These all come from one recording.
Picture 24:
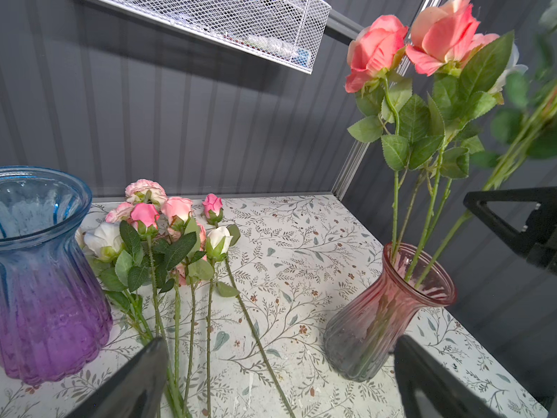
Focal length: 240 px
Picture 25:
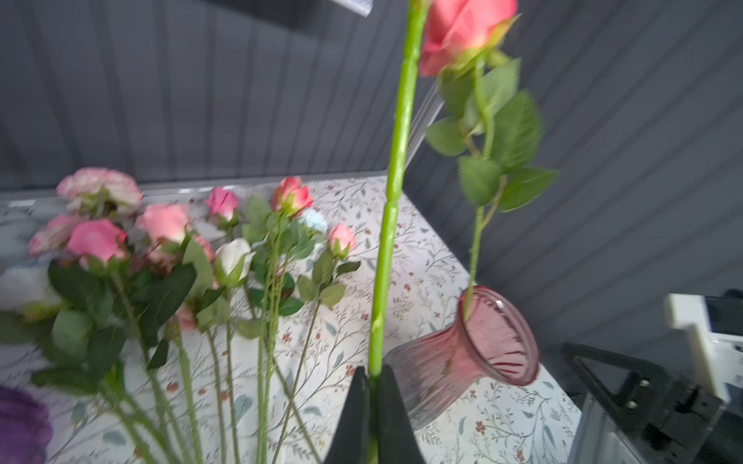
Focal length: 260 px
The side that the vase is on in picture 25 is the right.
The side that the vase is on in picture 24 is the left.
